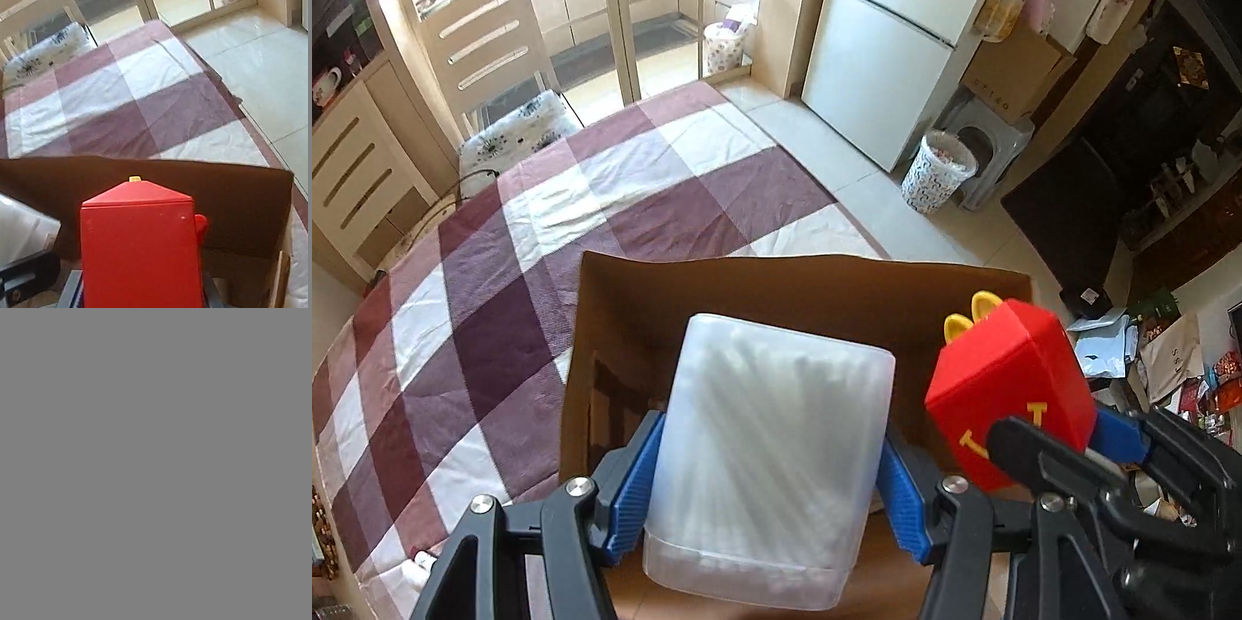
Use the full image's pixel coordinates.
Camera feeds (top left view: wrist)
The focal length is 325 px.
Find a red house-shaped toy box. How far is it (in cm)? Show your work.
Location: (140, 266)
Opposite edges: (80, 264), (200, 260)
Size in pixels = sqrt((200 - 80)^2 + (264 - 260)^2) = 120 px
Actual size ≈ 3.9 cm
Distance = focal length * actual size / size in pixels = 325 * 3.9 / 120 = 10.6 cm
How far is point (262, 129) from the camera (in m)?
1.211
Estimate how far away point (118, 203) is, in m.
0.110
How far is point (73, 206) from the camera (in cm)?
28.0
